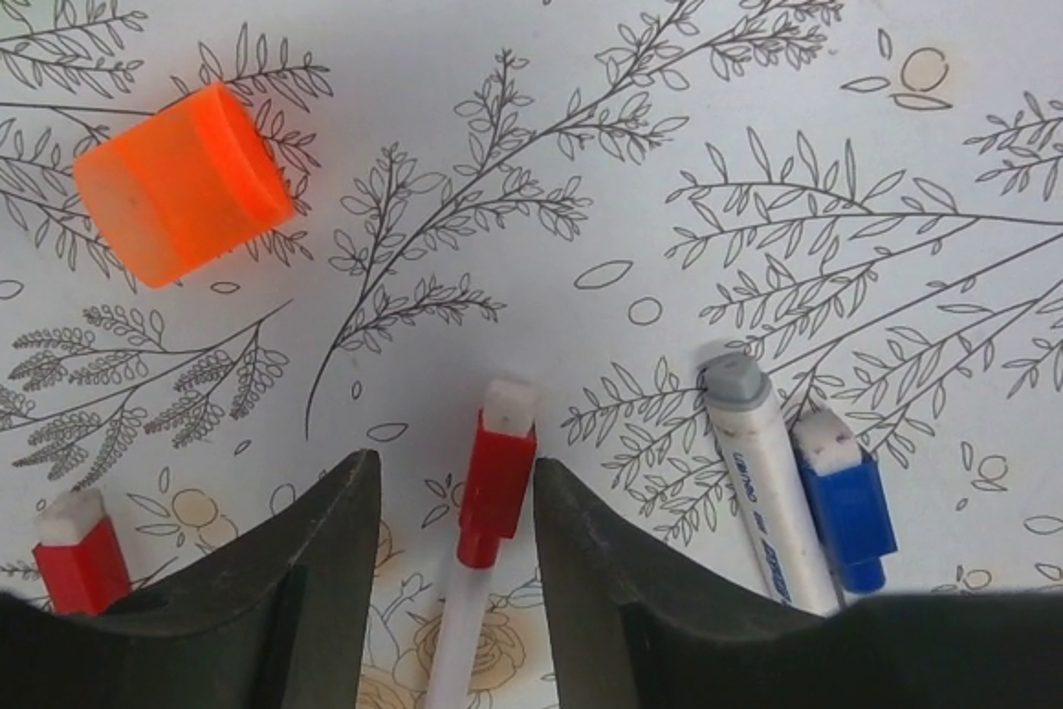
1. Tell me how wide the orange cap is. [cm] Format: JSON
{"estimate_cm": 3.2}
